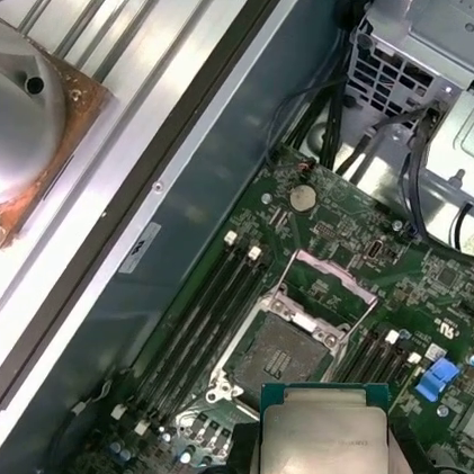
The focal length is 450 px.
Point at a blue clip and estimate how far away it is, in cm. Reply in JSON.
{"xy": [434, 382], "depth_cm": 32.5}
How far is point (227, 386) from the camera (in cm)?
32.5
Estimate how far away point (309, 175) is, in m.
0.340
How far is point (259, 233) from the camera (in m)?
0.337
